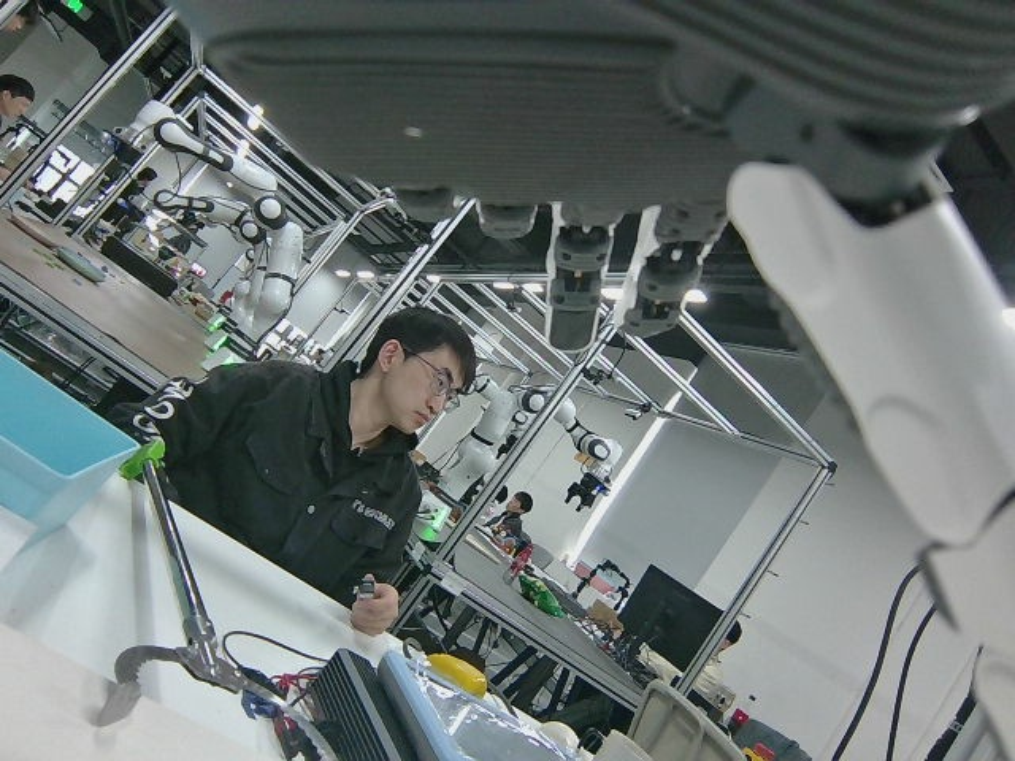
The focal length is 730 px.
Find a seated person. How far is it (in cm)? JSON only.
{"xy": [316, 462], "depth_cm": 130.9}
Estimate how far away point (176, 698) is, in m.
0.63
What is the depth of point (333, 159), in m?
0.11
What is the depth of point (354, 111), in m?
0.10
